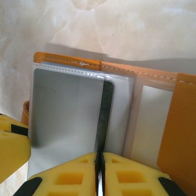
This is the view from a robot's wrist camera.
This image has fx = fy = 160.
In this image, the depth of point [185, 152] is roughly 64 millimeters.
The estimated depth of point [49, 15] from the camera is 124 millimeters.
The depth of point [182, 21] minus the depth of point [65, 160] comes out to -33 millimeters.
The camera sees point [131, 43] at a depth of 84 millimeters.
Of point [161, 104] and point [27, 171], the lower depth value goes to point [161, 104].
